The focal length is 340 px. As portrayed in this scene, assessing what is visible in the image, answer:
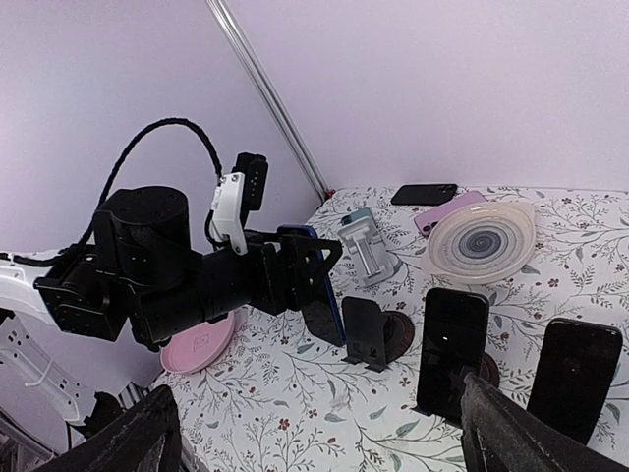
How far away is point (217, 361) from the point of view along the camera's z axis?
591 millimetres

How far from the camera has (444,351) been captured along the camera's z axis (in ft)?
1.034

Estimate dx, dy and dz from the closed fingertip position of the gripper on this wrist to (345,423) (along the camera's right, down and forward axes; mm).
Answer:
(36, 189, 287)

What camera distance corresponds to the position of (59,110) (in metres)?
0.511

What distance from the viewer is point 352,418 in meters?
0.383

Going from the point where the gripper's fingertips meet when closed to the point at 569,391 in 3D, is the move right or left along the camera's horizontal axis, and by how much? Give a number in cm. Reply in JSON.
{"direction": "right", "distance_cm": 21.5}

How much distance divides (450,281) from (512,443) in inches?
17.87

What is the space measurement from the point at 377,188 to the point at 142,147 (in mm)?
570

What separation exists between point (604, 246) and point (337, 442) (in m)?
0.469

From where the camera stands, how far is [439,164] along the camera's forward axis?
0.672 meters

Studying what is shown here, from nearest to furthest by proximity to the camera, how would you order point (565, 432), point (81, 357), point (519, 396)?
point (565, 432) < point (519, 396) < point (81, 357)

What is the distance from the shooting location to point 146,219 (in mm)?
201

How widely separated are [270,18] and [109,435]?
0.820m

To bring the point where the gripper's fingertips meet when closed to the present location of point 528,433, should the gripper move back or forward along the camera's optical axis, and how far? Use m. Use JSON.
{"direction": "back", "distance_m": 0.036}

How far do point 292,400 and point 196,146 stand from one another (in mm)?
584

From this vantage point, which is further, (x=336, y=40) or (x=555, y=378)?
(x=336, y=40)

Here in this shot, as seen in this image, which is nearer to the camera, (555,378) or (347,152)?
(555,378)

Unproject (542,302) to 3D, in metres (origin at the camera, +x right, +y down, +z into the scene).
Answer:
(0.302, 0.091, 0.372)

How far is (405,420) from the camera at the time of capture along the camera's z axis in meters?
0.349

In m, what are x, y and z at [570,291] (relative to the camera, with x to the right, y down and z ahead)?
(0.342, 0.077, 0.356)

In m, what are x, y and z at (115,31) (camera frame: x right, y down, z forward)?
(-0.446, -0.449, 0.558)

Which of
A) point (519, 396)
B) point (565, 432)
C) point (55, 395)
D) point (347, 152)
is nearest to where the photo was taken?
point (565, 432)

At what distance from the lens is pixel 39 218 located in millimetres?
511

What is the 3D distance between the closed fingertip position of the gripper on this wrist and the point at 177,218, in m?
0.164

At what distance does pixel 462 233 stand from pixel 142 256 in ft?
1.639

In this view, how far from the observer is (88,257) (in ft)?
0.844

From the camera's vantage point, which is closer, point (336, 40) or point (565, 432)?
point (565, 432)
